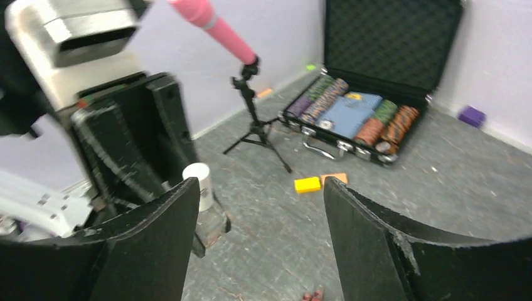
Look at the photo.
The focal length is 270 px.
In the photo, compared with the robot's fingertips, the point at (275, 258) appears lower.
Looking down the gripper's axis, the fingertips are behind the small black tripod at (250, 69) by 38 cm.
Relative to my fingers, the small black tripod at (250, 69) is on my left.
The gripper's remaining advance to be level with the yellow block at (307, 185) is 22 cm.
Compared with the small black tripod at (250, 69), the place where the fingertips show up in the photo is lower.
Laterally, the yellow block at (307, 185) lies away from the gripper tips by 9 cm to the right.
